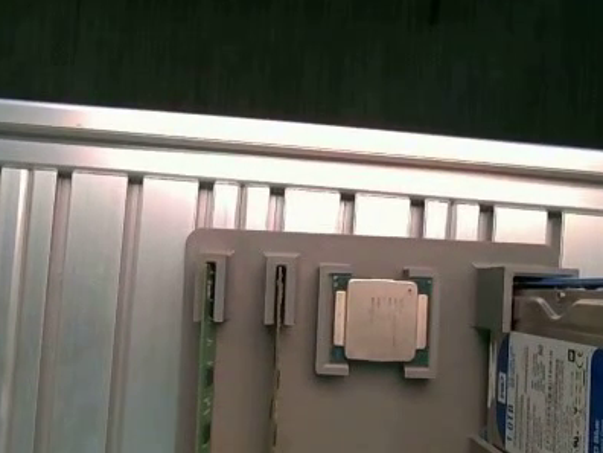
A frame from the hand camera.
Q1. Distance from camera: which is greater, the grey tray seen at (360, 429) or the spot at pixel (488, 43)?
(1) the spot at pixel (488, 43)
(2) the grey tray seen at (360, 429)
A1. (1) the spot at pixel (488, 43)

Q2. Measure the ram seen at (203, 414) to the grey tray seen at (360, 429), straight line.
(1) 255 mm
(2) 148 mm
(3) 86 mm
A2. (3) 86 mm

Q3. Give me the depth of the spot at pixel (501, 307).
(1) 483 mm
(2) 298 mm
A3. (2) 298 mm

